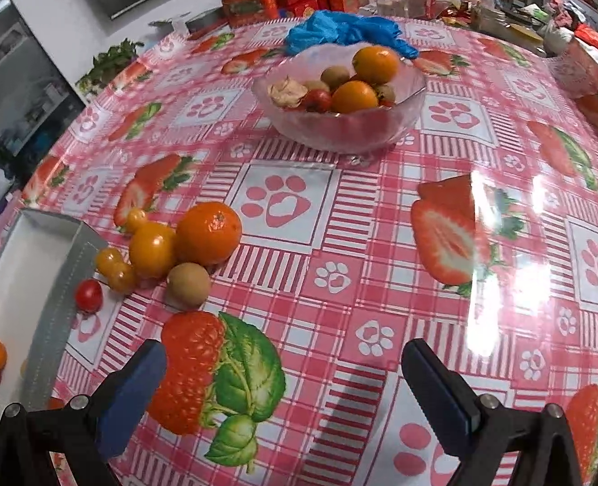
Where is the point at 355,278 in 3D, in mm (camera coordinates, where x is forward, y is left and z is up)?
(148, -31, -19)

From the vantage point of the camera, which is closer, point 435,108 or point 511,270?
point 511,270

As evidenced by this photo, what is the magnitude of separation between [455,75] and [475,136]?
0.382 feet

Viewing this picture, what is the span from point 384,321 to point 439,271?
42 millimetres

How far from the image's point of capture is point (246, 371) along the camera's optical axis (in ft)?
0.436

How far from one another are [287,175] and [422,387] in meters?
0.158

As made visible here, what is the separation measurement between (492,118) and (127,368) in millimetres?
310

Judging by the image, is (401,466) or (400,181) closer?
(401,466)

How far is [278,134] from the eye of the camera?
22.2 cm

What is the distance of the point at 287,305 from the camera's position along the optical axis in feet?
0.484

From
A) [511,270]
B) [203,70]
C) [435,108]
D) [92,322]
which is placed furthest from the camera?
[203,70]

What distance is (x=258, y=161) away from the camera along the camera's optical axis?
0.209m

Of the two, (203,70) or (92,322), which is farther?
(203,70)

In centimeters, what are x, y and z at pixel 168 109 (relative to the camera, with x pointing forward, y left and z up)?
(29.9, 16.2, 17.2)

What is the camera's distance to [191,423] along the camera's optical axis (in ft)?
0.398

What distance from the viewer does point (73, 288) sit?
17.3 cm

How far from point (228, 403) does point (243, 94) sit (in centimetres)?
29.0

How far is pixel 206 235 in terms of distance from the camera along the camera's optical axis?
14.8 centimetres

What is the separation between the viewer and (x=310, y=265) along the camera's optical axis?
157 millimetres

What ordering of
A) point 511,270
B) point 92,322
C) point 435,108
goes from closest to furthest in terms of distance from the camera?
point 511,270
point 92,322
point 435,108

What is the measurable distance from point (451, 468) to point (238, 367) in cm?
12.6

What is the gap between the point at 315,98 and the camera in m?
0.179

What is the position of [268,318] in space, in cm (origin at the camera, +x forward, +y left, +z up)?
(14.6, 1.6, -4.1)
